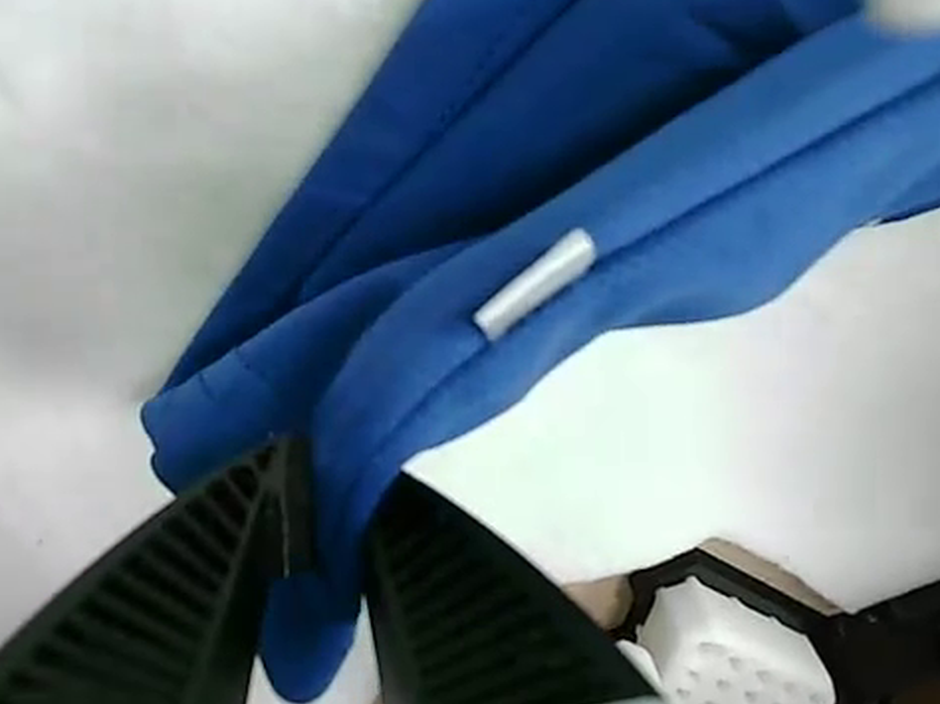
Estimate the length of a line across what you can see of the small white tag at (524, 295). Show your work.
True size ≈ 1.9 cm
Opposite edges: (482, 333), (592, 238)
Size in the image = sqrt((592 - 482)^2 + (333 - 238)^2) = 145 px
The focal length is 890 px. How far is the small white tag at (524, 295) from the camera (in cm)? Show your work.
Distance from the camera = focal length * true size / size in the image = 890 * 1.9 / 145 = 11.7 cm
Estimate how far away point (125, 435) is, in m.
0.181
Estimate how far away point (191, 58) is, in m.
0.141
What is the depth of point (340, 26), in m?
0.140
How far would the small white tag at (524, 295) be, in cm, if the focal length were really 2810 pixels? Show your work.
Distance from the camera = focal length * true size / size in the image = 2810 * 1.9 / 145 = 36.8 cm
